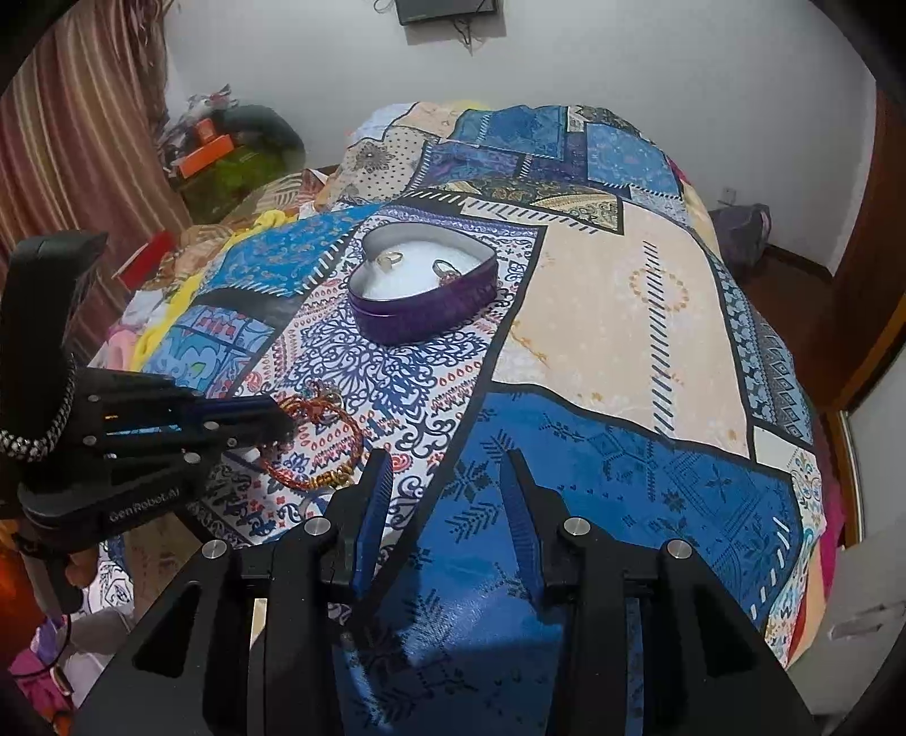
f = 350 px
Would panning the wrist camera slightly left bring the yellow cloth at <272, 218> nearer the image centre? yes
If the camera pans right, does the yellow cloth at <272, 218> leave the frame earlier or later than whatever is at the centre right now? earlier
